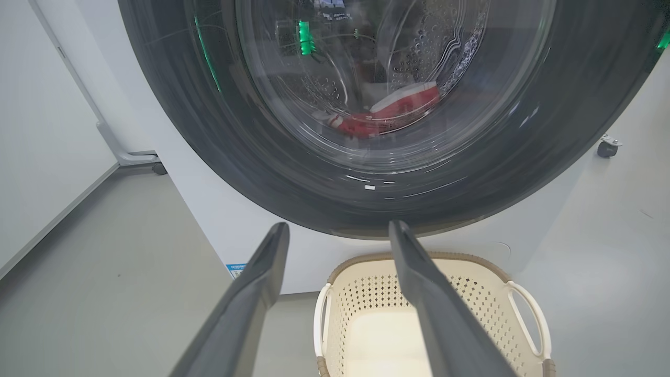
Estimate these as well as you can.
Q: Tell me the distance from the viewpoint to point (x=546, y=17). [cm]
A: 23.5cm
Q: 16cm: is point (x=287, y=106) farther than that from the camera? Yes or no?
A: yes
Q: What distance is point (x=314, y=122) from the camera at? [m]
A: 0.330m
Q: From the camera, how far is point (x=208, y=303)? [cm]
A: 45.5cm
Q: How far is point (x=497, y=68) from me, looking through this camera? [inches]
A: 11.2in
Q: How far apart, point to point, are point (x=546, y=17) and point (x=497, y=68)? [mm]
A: 60mm
